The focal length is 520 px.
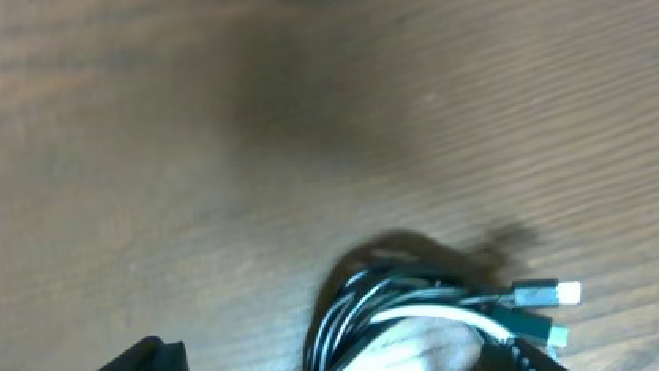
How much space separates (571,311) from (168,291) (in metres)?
0.17

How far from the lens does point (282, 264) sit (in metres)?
0.22

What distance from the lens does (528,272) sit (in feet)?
0.70

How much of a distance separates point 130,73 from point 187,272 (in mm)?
88

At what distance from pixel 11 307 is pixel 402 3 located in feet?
0.69

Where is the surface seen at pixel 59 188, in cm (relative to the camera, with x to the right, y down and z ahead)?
(-11.5, 0.1, 21.9)

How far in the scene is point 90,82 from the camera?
0.723 feet

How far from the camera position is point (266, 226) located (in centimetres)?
21.7

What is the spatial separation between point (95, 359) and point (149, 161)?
3.39 inches

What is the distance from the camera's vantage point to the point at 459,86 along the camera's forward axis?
0.717ft

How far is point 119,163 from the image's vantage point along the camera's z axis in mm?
219

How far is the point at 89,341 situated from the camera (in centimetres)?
21.6

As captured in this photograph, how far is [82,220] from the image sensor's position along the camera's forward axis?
21.8 centimetres

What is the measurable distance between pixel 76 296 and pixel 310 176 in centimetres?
11.1

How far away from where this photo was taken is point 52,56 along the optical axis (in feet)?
0.72

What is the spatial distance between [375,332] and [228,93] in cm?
11.5

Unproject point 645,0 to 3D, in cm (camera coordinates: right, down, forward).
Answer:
(13.7, -8.0, 21.9)

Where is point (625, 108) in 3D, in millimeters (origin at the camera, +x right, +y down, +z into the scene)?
(127, -33, 217)
